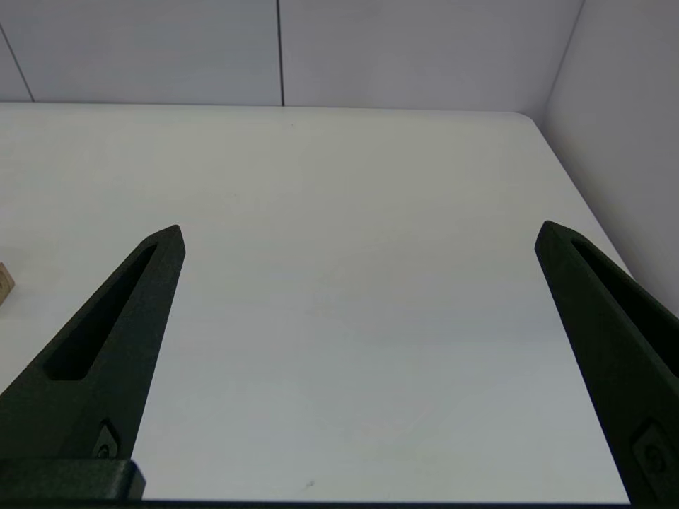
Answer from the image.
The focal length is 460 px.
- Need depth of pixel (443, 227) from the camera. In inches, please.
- Somewhere near 21.0 in.
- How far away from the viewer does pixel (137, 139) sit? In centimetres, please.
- Depth: 67.0 cm.
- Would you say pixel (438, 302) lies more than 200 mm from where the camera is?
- yes
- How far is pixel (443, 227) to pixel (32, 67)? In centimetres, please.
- Approximately 69.3 cm.
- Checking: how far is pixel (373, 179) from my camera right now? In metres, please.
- It's about 0.604 m away.
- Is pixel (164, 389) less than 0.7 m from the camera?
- yes
